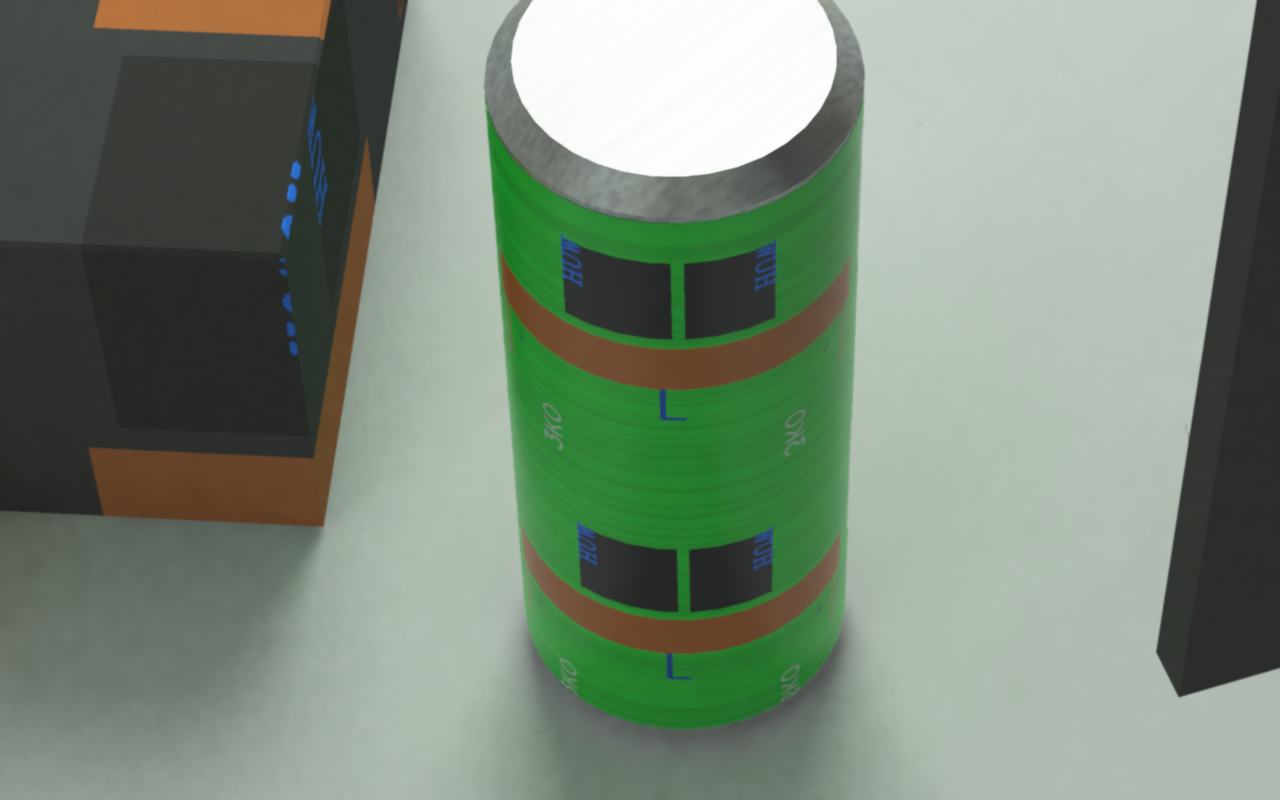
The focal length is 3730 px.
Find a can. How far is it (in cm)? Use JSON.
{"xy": [679, 342], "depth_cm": 52.4}
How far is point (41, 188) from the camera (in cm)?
58.8
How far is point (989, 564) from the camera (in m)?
0.626
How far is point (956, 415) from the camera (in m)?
0.646
